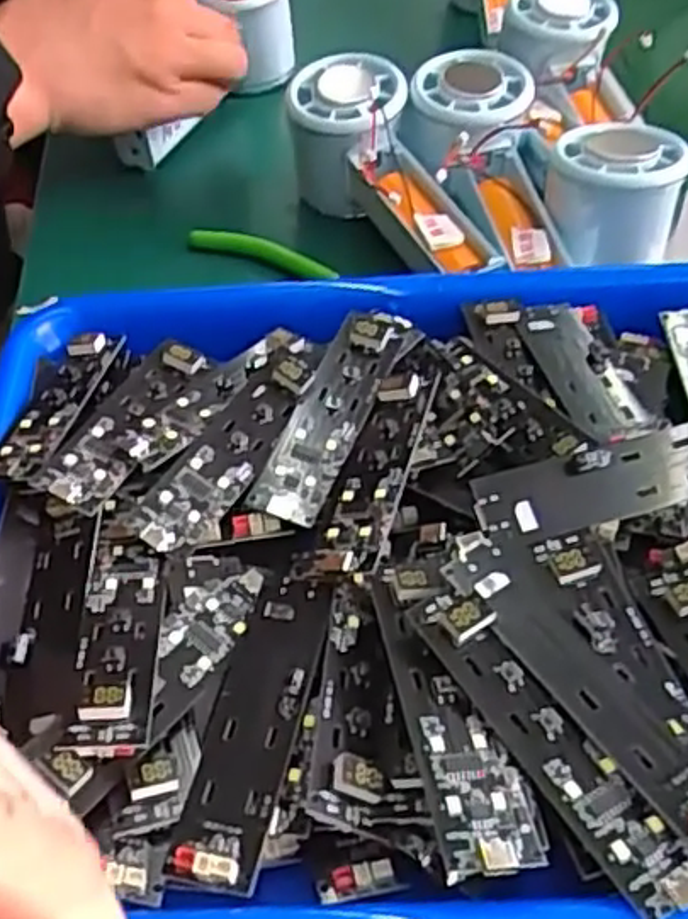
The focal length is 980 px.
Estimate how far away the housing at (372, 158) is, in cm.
46.8
